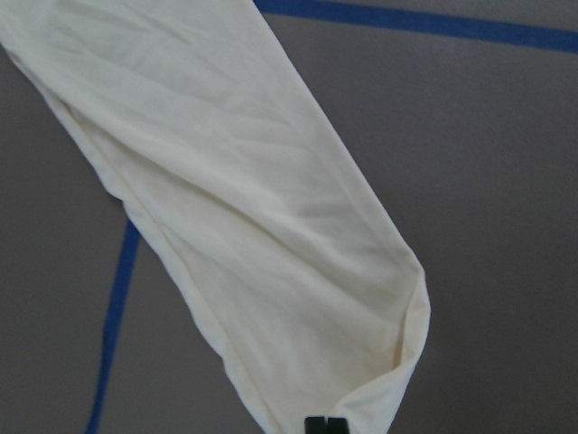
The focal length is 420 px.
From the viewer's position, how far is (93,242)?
258mm

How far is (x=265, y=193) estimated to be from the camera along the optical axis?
225mm

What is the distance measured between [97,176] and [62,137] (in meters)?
0.036

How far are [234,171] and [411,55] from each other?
11.3 centimetres

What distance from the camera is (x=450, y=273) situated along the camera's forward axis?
0.695 feet

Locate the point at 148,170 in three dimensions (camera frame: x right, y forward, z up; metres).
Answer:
(-0.081, 0.240, 0.026)

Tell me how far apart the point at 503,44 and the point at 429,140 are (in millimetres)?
60

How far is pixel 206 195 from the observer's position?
23.1 cm

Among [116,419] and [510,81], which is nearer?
[510,81]

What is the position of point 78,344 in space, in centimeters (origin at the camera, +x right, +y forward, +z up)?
(-13.1, 25.7, -8.0)

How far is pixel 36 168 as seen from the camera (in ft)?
0.885

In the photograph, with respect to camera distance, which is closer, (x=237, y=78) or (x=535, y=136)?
(x=535, y=136)

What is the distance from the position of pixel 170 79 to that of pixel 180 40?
2.3 cm

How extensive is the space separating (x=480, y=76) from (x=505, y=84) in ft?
0.041

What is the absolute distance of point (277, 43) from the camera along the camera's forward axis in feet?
0.757

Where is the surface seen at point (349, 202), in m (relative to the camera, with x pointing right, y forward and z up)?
(0.031, 0.218, 0.007)

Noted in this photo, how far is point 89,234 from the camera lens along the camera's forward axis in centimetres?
25.9

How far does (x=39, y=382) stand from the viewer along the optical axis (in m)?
0.261

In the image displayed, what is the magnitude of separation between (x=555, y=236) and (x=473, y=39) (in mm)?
107

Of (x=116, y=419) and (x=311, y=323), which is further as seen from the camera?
(x=116, y=419)

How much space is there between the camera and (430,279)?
21.4cm
